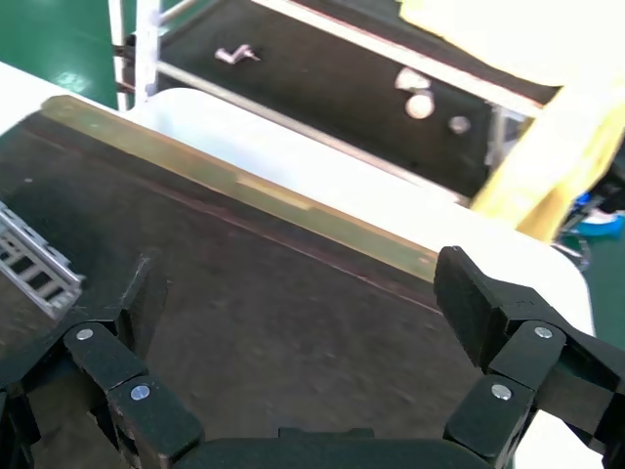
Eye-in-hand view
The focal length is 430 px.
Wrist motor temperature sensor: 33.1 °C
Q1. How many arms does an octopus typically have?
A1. Eight

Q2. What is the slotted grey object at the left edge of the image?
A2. A slotted metal or plastic bracket

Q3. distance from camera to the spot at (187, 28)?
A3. Roughly 133.6 centimeters.

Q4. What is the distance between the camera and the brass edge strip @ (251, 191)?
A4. Roughly 43.0 centimeters.

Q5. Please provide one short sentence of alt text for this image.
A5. An open black robotic gripper is positioned above a dark work surface with a slotted grey part at its left.

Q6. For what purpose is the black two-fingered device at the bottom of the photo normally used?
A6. Gripping and picking up objects

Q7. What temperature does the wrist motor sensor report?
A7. 33.1 °C

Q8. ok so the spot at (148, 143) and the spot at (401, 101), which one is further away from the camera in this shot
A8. The spot at (401, 101).

